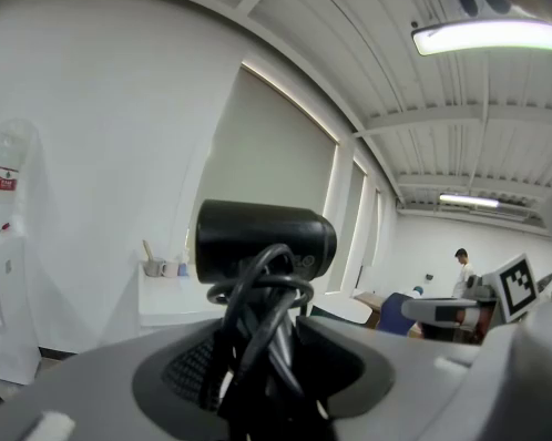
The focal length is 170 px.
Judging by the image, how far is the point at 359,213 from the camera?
9.145ft

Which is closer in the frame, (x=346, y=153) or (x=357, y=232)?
(x=346, y=153)

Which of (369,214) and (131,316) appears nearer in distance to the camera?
(131,316)

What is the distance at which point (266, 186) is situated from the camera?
1.474 metres

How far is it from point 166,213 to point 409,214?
203.09 inches

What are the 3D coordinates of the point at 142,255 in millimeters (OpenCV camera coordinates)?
(-737, 180, 743)

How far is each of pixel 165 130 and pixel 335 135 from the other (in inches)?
77.49

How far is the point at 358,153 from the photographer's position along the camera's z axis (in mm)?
2318

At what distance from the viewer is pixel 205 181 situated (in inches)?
43.87

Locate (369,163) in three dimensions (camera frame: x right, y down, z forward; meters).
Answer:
(1.549, -0.960, 2.585)

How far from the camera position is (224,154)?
119.4 cm

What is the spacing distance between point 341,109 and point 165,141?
1851 mm

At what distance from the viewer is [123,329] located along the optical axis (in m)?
0.634

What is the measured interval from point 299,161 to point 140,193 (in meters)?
1.473

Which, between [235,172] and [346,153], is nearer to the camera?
[235,172]

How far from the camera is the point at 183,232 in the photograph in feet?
2.949

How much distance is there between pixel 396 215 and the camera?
13.277 ft

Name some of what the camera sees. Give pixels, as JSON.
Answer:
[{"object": "black cord", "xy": [263, 300]}]
